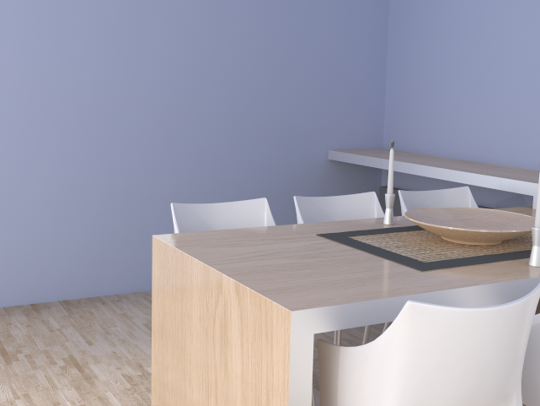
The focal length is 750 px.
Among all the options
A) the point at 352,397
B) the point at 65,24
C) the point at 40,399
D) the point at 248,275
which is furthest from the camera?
the point at 65,24

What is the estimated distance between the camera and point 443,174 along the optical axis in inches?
161

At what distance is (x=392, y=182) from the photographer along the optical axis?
304cm

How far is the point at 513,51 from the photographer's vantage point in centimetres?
421

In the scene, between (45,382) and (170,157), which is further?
(170,157)

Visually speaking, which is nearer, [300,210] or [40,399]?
[40,399]

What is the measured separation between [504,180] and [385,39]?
71.3 inches

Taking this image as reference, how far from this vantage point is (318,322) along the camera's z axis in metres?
1.91

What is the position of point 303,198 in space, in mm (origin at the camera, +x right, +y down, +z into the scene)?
(149, -19, 3327)

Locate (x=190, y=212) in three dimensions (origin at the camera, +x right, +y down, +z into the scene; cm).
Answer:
(-33, 4, 308)

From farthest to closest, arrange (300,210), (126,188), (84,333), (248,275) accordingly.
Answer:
(126,188) > (84,333) > (300,210) > (248,275)

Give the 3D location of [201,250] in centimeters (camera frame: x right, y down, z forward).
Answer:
(-23, 16, 251)

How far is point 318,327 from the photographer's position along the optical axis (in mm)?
1910

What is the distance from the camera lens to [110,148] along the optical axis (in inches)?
171

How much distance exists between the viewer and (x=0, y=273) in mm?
4152

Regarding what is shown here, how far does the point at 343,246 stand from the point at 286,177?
235 centimetres

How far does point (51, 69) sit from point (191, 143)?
37.4 inches

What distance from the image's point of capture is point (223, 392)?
2244 millimetres

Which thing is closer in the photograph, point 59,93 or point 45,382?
point 45,382

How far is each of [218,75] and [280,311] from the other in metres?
2.92

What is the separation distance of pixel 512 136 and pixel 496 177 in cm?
60

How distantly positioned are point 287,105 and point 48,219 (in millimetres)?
1686

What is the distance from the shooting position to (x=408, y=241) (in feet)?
8.94
